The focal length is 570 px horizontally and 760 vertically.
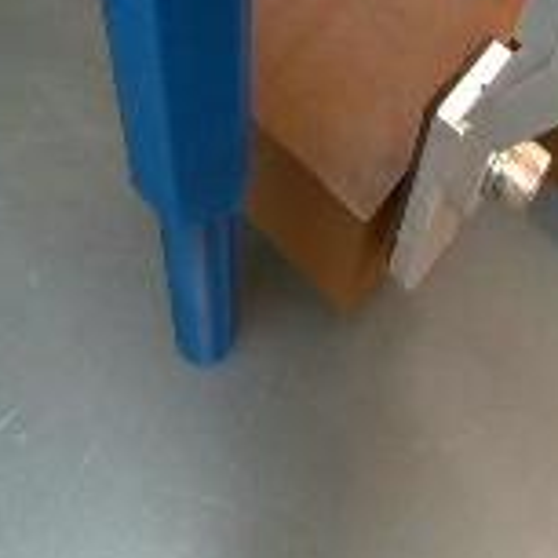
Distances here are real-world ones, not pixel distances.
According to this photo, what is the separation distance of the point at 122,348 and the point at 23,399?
0.079ft

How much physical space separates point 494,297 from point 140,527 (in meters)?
0.097

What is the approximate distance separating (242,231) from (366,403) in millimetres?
48

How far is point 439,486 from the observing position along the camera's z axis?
129mm

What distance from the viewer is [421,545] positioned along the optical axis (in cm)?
12.4

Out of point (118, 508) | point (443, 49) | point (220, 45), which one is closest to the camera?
point (220, 45)

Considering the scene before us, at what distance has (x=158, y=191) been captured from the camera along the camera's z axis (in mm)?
95

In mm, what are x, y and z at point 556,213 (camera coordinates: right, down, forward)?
(78, -14, 165)

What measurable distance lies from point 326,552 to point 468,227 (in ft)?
0.257

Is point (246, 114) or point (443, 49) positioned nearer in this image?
point (246, 114)

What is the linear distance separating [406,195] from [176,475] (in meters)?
0.068

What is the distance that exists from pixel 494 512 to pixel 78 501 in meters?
0.090

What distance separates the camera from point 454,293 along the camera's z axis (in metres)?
0.151

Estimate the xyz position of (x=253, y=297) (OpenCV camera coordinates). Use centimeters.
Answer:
(-0.7, 0.3, 14.7)

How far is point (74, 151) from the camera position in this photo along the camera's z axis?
0.540 feet

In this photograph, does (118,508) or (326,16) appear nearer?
(118,508)

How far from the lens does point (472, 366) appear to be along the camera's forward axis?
0.142 metres

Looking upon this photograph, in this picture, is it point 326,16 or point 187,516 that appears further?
point 326,16

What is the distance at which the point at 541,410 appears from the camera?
139 millimetres

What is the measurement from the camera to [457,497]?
0.129 metres

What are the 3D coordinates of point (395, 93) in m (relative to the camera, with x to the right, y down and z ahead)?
(0.028, -0.034, 0.138)

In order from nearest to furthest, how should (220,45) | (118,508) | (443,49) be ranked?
(220,45), (118,508), (443,49)

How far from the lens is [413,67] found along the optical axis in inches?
5.60
